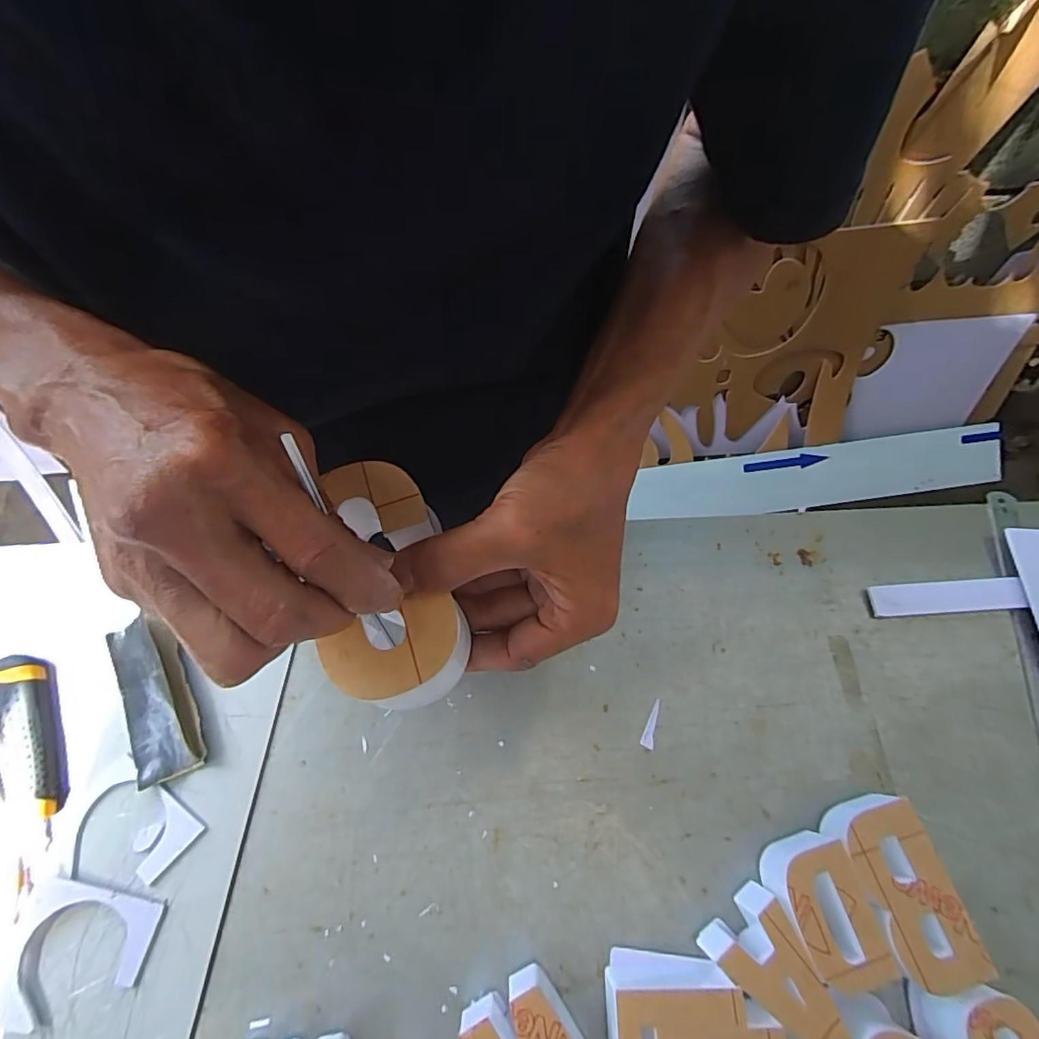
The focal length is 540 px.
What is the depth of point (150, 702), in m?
0.425
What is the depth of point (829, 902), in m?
0.361
